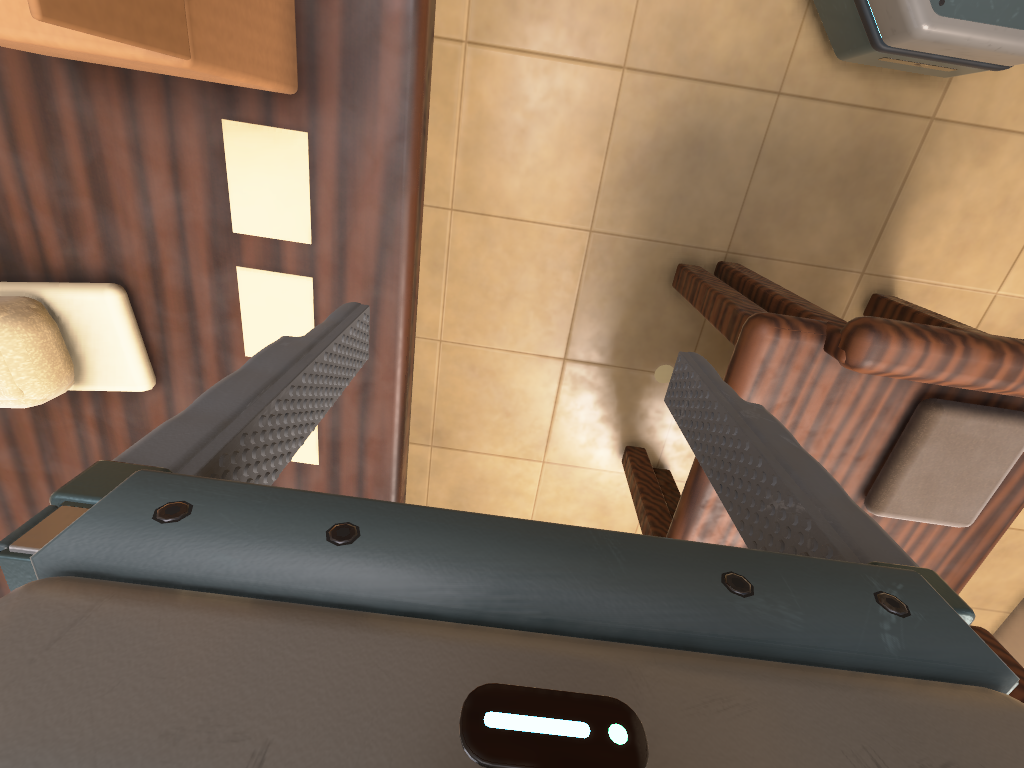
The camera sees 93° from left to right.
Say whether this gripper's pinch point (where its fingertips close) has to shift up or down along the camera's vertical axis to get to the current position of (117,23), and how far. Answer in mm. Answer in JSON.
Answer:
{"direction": "up", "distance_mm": 144}

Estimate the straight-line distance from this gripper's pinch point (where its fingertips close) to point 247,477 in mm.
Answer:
119

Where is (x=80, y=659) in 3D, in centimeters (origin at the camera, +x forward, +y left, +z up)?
(4.9, 4.3, -2.8)

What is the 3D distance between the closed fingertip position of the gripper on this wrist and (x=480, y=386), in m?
1.134

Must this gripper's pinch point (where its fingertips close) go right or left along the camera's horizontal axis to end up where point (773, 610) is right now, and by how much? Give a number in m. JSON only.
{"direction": "right", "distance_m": 0.033}

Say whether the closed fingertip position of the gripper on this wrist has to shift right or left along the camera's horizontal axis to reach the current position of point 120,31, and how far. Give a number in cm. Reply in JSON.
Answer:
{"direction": "left", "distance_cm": 17.6}

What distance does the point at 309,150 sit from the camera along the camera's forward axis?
15.99 inches

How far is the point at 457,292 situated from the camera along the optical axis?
4.032ft

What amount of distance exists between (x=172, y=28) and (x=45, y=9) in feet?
0.240

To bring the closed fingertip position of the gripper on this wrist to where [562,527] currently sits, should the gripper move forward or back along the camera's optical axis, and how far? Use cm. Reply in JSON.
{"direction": "back", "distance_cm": 12.9}

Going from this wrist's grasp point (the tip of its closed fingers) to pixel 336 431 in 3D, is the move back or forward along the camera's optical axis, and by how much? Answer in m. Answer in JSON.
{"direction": "forward", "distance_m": 0.315}

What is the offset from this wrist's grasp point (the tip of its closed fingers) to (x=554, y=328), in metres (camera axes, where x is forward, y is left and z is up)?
(1.052, -0.105, 0.130)

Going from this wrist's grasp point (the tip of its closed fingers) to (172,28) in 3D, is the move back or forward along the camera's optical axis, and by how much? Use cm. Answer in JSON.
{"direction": "forward", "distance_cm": 3.7}

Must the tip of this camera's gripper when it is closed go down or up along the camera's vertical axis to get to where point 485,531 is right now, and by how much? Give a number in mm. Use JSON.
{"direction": "down", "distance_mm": 35}

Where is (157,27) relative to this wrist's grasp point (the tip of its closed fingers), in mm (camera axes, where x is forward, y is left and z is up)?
(27, 174, 159)

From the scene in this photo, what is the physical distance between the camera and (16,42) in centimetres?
26.7

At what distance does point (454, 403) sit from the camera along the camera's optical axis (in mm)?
1364

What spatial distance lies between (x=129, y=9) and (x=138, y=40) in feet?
0.037

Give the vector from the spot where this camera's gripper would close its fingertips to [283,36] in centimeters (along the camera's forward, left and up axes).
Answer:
(14.3, 16.8, 23.7)

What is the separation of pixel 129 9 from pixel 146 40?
13mm
